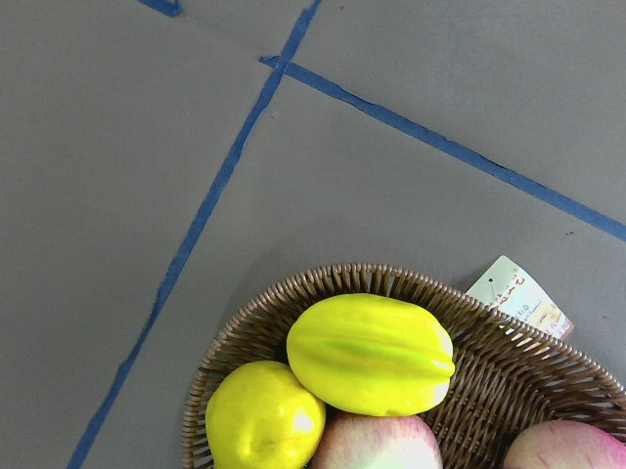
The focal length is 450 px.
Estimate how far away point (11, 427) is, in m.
0.346
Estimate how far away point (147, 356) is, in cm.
34.1
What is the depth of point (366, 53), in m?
0.334
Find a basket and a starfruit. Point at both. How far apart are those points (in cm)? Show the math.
Basket: pixel (518, 378), depth: about 31.5 cm
Starfruit: pixel (373, 354), depth: about 25.8 cm
Offset in the image plane: about 11.4 cm
Depth offset = 31.5 - 25.8 = 5.7 cm
Straight-line distance = sqrt(offset in the image plane^2 + depth offset^2) = sqrt(11.4^2 + 5.7^2) = 12.7 cm
